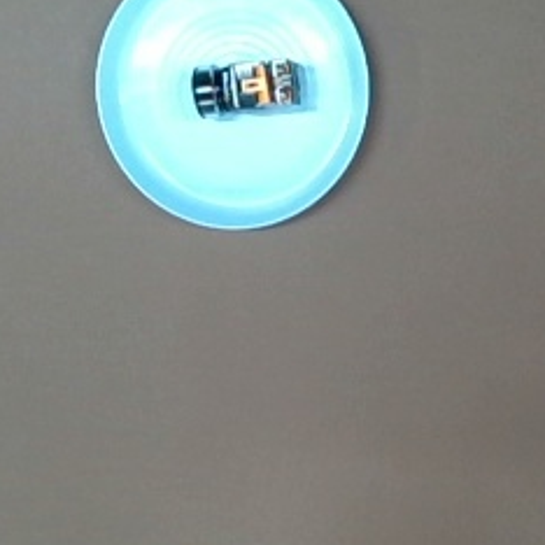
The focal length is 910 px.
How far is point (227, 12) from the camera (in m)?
0.605
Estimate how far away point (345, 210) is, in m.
0.631
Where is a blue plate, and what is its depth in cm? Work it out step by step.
Location: (222, 5)
Edge pixels: (96, 88), (366, 88)
Apparent span = 366 - 96 = 270 px
Real span: about 18.4 cm
Distance from the camera = focal length * real span / apparent span = 910 * 18.4 / 270 = 62.0 cm
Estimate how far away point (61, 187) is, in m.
0.642
